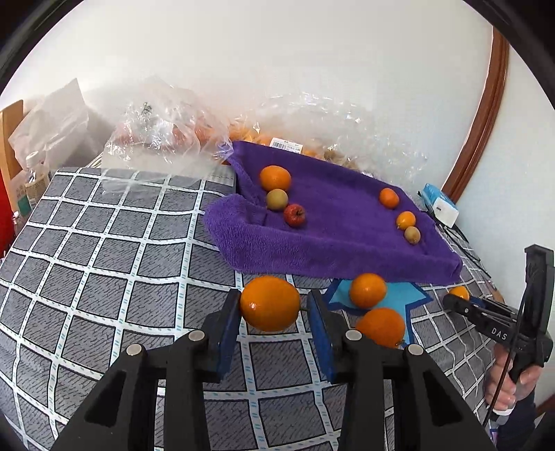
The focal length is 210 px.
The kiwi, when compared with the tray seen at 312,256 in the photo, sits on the right.
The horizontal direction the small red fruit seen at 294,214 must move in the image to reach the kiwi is right.
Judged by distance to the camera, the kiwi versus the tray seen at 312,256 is farther.
